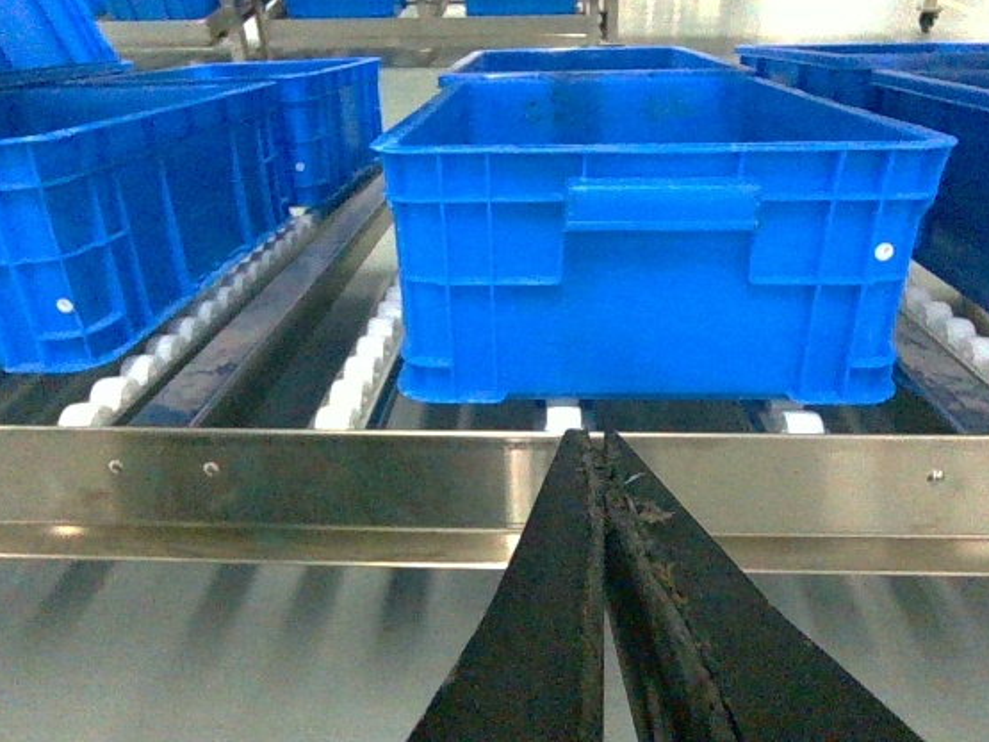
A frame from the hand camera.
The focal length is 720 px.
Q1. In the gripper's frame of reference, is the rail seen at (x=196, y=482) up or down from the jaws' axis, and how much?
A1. The gripper should go 21.6cm down.

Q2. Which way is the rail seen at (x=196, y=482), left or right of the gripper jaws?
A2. Should be left.

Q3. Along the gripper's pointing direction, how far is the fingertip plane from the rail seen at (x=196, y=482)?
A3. Roughly 23.4cm ahead of the tips.

